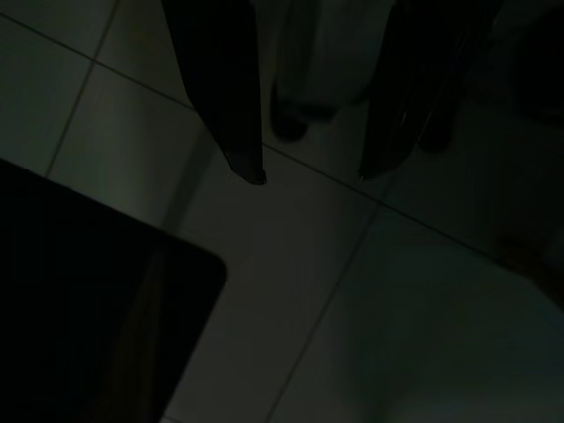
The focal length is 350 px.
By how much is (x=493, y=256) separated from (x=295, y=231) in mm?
392

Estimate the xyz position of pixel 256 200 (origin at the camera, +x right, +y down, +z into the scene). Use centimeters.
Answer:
(-4.9, -3.2, 65.1)

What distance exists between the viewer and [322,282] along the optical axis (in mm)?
680

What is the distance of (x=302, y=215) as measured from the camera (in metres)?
0.656

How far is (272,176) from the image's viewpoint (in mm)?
644

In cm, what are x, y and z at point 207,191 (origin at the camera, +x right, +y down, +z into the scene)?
(-13.9, -4.8, 64.8)

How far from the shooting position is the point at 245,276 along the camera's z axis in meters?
0.677

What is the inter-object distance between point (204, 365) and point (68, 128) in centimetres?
52.7

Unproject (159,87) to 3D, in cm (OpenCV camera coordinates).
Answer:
(-21.9, -23.2, 62.1)

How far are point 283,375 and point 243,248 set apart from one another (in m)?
0.285

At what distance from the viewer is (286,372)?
0.717 meters

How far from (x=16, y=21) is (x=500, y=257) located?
0.992 metres

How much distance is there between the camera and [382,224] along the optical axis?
0.659 meters

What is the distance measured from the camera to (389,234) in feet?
2.173

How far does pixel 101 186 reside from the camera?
0.649 metres

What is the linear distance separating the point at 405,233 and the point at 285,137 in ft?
0.949

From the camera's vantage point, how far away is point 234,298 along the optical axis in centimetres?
68.5

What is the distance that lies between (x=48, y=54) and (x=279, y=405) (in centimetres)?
81.1
